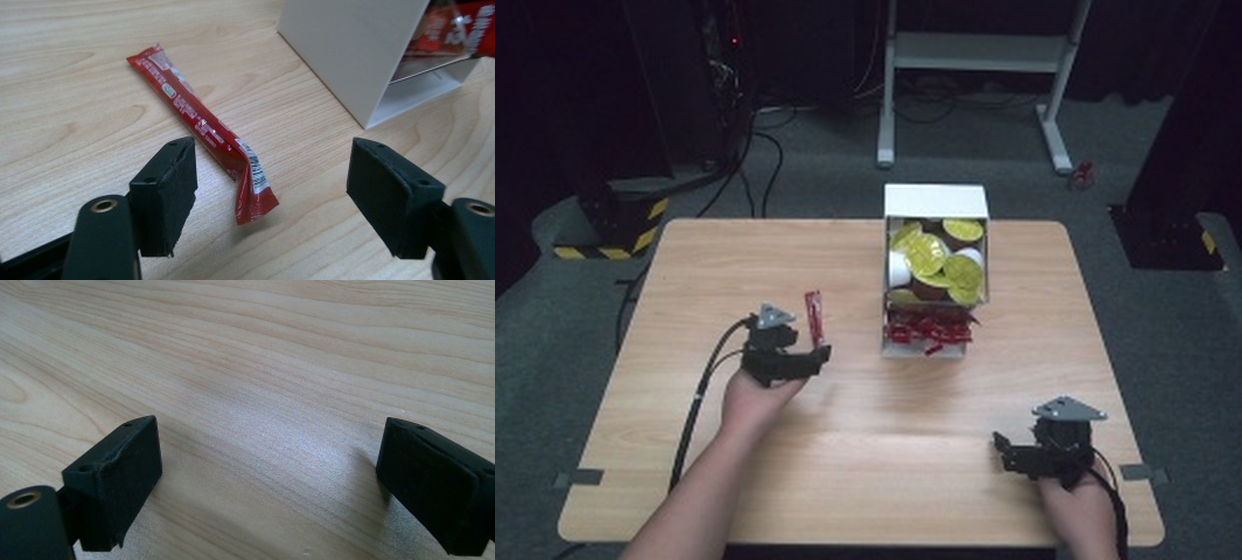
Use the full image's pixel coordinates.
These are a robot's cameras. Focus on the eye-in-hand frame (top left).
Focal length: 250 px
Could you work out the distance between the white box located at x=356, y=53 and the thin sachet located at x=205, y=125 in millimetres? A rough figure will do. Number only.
114
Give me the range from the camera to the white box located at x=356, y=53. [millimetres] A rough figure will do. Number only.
172
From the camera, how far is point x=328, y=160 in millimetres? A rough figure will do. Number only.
170
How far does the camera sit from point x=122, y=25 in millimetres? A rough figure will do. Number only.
208
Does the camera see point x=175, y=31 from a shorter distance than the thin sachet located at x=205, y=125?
no
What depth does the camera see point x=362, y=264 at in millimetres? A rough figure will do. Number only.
137
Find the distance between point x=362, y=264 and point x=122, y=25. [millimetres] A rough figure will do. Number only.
244
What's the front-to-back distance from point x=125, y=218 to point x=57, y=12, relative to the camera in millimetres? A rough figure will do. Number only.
142
